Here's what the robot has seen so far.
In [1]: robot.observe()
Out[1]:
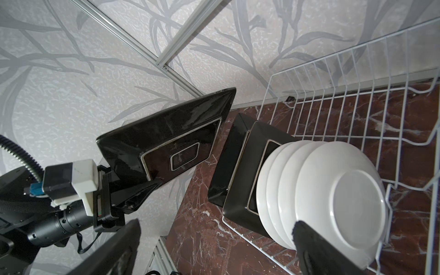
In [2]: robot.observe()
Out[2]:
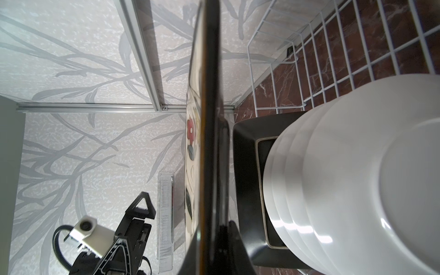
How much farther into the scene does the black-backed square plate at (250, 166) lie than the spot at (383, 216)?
11.1 cm.

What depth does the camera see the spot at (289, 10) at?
33.9 cm.

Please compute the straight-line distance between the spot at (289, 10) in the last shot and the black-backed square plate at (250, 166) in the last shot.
34.0 cm.

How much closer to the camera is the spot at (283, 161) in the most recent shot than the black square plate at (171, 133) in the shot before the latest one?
2.9 cm.

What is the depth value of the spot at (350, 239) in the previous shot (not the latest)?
22.8 cm.

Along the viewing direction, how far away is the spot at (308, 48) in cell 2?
35.6 cm.

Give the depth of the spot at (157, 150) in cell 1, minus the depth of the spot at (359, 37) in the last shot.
-3.4 cm.

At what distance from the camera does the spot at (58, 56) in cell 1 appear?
56.7 cm.

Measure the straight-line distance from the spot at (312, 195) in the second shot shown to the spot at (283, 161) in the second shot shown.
5.0 cm.

